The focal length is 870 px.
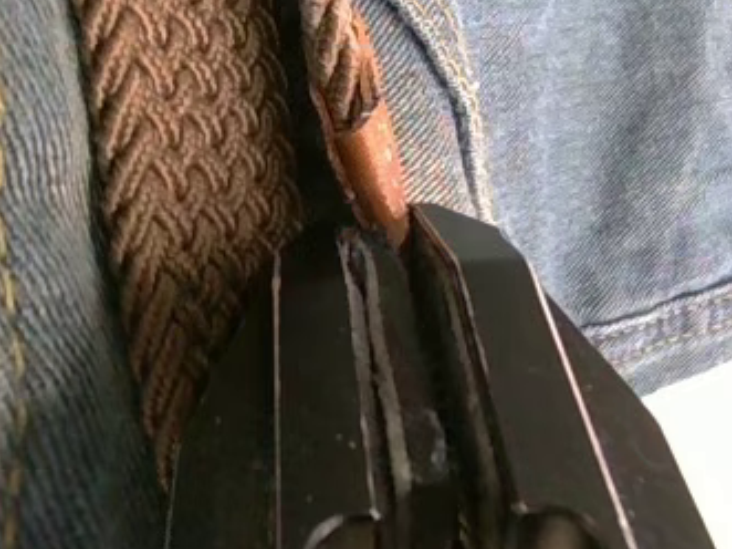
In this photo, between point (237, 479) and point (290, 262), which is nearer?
point (237, 479)

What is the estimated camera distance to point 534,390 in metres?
0.065

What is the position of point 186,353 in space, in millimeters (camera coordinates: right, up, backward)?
(-17, -7, -84)

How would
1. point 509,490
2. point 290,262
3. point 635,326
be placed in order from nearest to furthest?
point 509,490, point 290,262, point 635,326

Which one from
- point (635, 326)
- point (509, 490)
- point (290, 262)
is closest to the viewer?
point (509, 490)

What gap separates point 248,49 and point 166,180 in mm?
16

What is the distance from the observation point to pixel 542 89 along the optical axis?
6.67 inches

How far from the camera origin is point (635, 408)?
0.220ft

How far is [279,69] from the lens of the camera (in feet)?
0.294

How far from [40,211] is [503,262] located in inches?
1.58

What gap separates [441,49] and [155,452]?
0.237 ft

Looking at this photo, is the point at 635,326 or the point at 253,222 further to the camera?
the point at 635,326

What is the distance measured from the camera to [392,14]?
0.390 feet

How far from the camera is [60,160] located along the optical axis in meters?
0.076

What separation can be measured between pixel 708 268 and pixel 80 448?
168 mm

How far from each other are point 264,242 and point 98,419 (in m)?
0.025

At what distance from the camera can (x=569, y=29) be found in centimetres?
17.9

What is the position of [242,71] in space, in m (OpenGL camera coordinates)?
(-0.013, 0.021, -0.087)

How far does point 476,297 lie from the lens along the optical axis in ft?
0.234

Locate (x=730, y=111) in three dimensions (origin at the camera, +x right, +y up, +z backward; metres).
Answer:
(0.090, 0.040, -0.217)

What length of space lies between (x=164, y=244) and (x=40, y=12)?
0.024m

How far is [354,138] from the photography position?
0.276 ft
